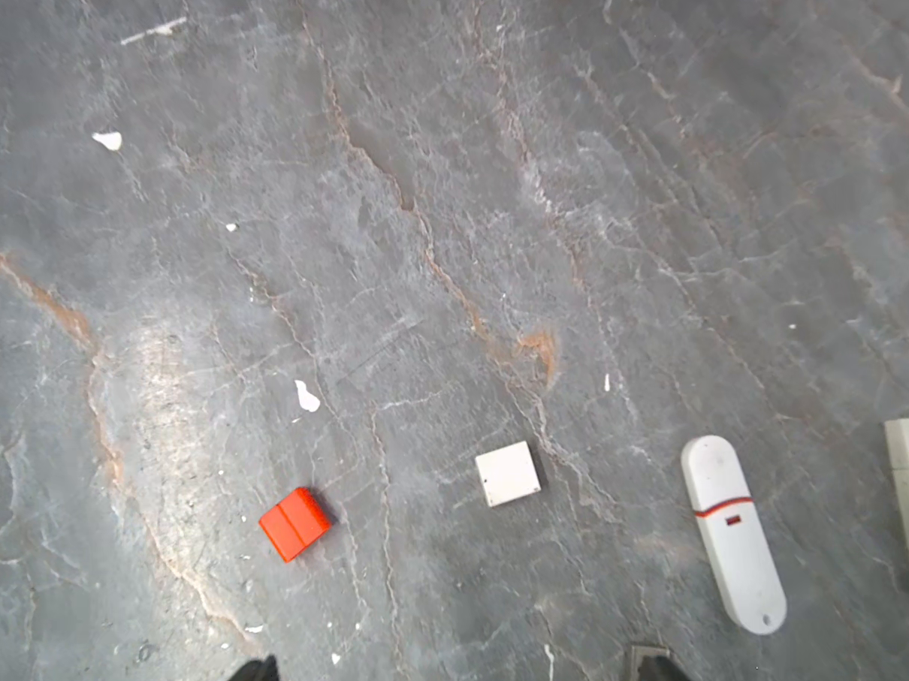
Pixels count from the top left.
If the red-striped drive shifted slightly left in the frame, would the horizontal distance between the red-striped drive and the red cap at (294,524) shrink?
yes
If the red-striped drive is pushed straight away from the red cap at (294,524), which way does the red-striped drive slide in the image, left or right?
right
